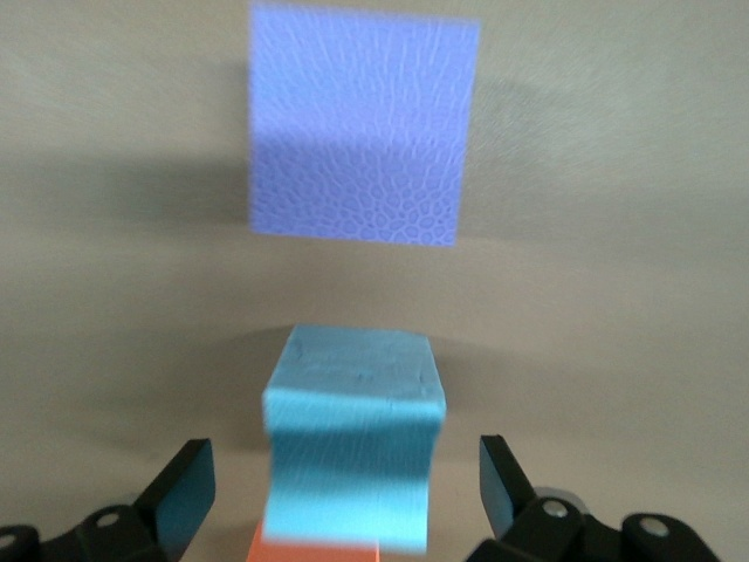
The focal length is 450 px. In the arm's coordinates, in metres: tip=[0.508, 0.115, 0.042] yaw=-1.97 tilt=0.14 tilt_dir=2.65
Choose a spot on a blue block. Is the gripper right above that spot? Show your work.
Blue block: pixel (355, 409)
Spot straight below the gripper: (347, 447)
Offset right in the image: about 0.005 m
Offset up in the image: about 0.029 m
Image right, in the arm's axes = (cos(yaw), sin(yaw)) = (cos(-1.97), sin(-1.97)) = (-0.389, -0.921)
Image up, in the arm's axes = (-sin(yaw), cos(yaw)) = (0.921, -0.389)
Move = offset right * image right + offset up * image up = 0.005 * (-0.389, -0.921) + 0.029 * (0.921, -0.389) = (0.025, -0.016) m
Target = tip + move = (0.508, 0.115) + (0.025, -0.016) = (0.533, 0.099) m
Distance to move = sqrt(0.025^2 + (-0.016)^2) = 0.030 m
Lined up (within 0.02 m)? 0.030 >= 0.02, so no
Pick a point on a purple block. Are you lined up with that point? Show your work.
Purple block: pixel (359, 100)
Spot straight below the gripper: (347, 447)
Offset right in the image: about 0.008 m
Offset up in the image: about 0.114 m
Image right, in the arm's axes = (cos(yaw), sin(yaw)) = (cos(-1.97), sin(-1.97)) = (-0.389, -0.921)
Image up, in the arm's axes = (-sin(yaw), cos(yaw)) = (0.921, -0.389)
Move = offset right * image right + offset up * image up = 0.008 * (-0.389, -0.921) + 0.114 * (0.921, -0.389) = (0.102, -0.052) m
Target = tip + move = (0.508, 0.115) + (0.102, -0.052) = (0.610, 0.063) m
Distance to move = sqrt(0.102^2 + (-0.052)^2) = 0.114 m
Lined up (within 0.02 m)? 0.114 >= 0.02, so no
